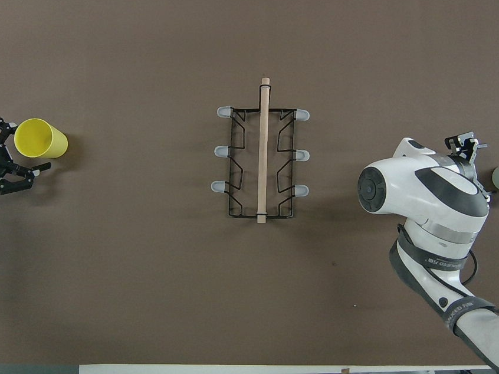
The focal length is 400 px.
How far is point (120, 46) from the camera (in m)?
0.887
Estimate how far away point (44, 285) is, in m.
0.818
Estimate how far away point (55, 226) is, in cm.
83.8
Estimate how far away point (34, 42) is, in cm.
88.5
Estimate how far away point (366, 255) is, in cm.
83.9
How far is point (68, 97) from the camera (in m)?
0.874
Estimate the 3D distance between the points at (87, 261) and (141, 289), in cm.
12.7
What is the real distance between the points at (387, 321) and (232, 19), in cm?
71.7
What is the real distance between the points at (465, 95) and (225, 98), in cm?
52.0
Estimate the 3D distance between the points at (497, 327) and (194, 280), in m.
0.556
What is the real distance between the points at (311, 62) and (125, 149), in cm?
44.4
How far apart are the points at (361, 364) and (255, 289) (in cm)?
25.8
